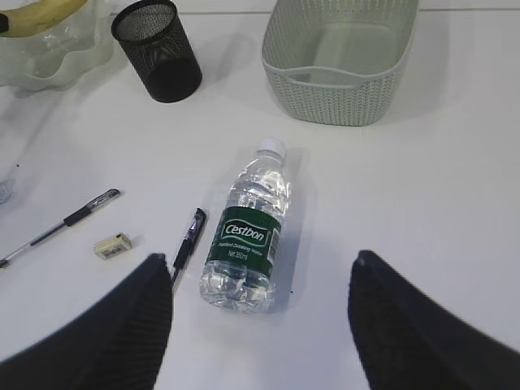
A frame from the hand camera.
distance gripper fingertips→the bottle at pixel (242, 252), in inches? 8.8 inches.
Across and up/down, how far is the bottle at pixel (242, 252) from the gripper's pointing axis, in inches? Left: 0.4 inches, down: 4.9 inches.
